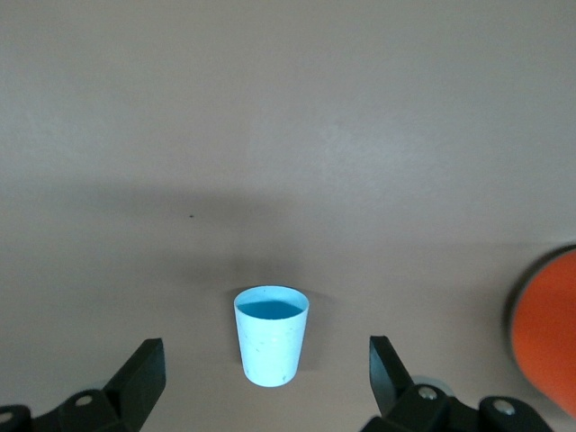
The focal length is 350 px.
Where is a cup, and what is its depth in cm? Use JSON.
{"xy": [270, 338], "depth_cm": 32.1}
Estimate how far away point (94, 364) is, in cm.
39.1
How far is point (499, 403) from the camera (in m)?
0.10
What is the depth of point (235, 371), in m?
0.39
